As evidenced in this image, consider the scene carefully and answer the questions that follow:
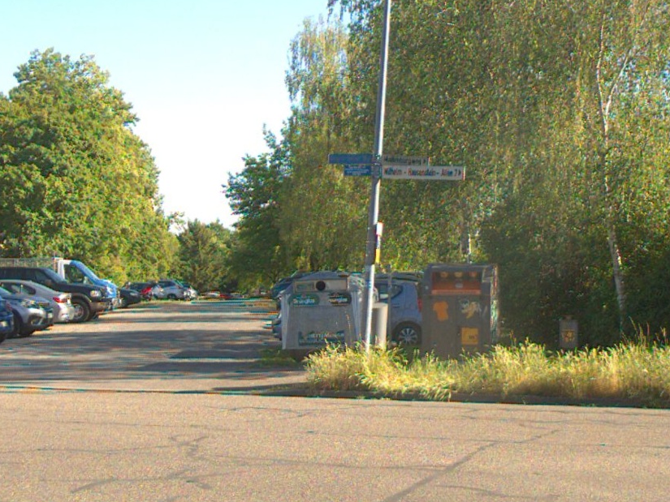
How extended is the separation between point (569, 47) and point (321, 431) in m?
11.6

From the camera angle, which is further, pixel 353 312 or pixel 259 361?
pixel 259 361

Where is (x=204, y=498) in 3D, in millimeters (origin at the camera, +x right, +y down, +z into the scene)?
(-943, 1700, 9408)

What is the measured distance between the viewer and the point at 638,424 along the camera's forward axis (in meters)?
14.9

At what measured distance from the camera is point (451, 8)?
89.3 ft

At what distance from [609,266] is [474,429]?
37.2ft

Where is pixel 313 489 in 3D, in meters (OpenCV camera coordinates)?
(-0.16, 1.72, 9.85)

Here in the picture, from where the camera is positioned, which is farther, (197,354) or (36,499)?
(197,354)

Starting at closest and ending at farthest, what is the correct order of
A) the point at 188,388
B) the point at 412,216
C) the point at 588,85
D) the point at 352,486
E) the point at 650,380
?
1. the point at 352,486
2. the point at 650,380
3. the point at 188,388
4. the point at 588,85
5. the point at 412,216

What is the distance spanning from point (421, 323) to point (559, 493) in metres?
18.2

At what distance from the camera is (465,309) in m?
22.8

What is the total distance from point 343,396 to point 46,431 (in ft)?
21.7

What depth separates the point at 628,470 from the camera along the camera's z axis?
35.4 feet

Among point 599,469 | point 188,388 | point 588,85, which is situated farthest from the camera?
point 588,85

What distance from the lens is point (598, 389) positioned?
61.3 ft

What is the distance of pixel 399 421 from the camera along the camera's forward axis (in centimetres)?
1509

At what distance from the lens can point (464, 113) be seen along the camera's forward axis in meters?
27.8

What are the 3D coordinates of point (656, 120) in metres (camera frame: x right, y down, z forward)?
(6.64, -2.57, 27.23)

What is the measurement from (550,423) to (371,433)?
2.57 metres

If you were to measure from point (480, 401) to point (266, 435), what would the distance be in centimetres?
585

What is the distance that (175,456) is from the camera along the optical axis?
38.3 feet

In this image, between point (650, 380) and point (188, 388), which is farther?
point (188, 388)

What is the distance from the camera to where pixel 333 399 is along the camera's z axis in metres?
19.1
